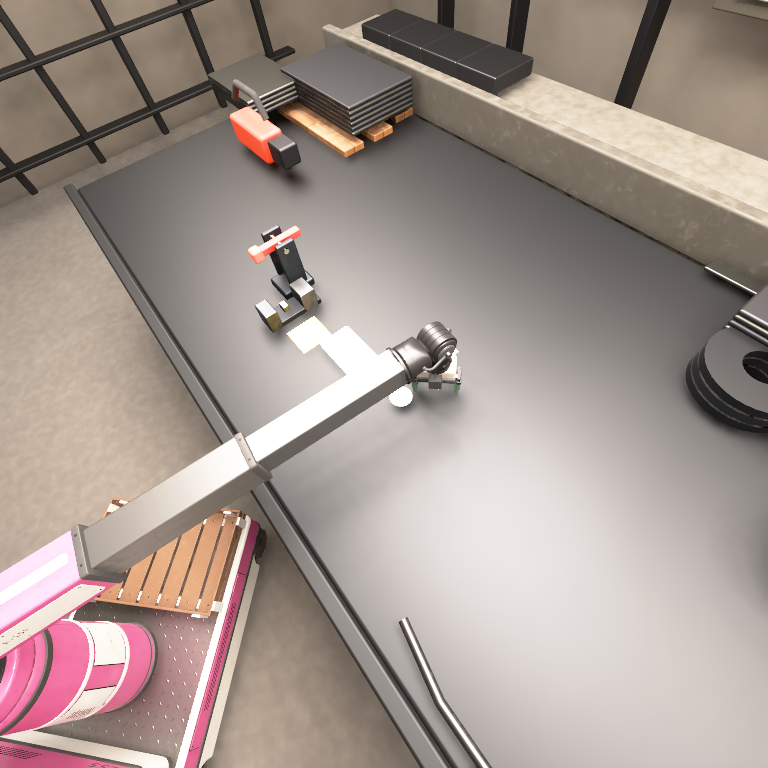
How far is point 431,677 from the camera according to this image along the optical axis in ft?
2.476

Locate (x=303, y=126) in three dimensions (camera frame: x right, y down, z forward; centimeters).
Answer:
(-35.0, -111.9, 181.0)

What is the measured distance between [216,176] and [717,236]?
177.1cm

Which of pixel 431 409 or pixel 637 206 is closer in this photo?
pixel 431 409

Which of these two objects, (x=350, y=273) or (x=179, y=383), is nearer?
(x=350, y=273)

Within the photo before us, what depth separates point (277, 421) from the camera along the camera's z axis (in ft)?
2.775

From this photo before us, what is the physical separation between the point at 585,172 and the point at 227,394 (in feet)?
4.286

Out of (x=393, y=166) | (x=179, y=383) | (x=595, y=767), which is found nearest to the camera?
(x=595, y=767)

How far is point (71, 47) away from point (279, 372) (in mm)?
2914

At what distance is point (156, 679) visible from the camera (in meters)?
1.276

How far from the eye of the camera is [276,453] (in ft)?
2.705

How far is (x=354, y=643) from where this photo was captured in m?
0.793

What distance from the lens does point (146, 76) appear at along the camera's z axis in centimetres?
325.3

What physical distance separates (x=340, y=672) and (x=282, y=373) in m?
1.076

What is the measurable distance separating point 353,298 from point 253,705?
55.68 inches

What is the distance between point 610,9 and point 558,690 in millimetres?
3717

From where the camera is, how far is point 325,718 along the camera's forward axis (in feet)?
4.541

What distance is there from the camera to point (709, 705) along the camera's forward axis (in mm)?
716

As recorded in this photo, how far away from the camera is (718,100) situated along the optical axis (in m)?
2.515

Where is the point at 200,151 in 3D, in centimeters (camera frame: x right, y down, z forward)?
(-81.2, -102.9, 184.3)

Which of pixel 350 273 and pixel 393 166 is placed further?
pixel 393 166

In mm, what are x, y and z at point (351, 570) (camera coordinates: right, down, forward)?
(-69, 397, 886)

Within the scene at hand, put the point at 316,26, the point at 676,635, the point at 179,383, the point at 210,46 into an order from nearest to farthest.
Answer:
1. the point at 676,635
2. the point at 179,383
3. the point at 210,46
4. the point at 316,26
